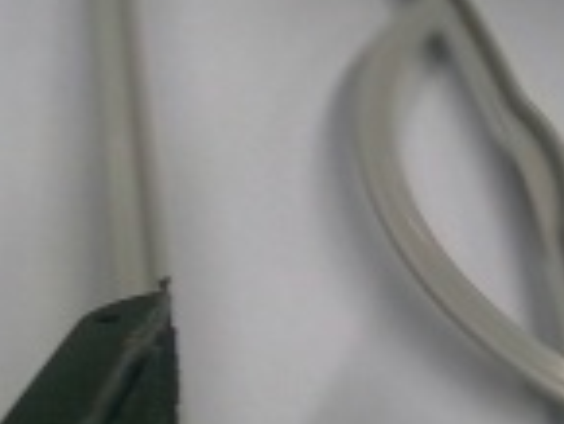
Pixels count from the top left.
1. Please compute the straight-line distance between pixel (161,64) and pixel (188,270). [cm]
approx 6.4 centimeters
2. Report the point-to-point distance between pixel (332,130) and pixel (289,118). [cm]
The distance is about 1.1 centimeters.
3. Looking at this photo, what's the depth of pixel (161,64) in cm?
22.6 centimeters, roughly.
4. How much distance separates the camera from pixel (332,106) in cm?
22.3 centimeters or so.
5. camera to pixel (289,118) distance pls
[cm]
Depth: 21.9 centimeters.
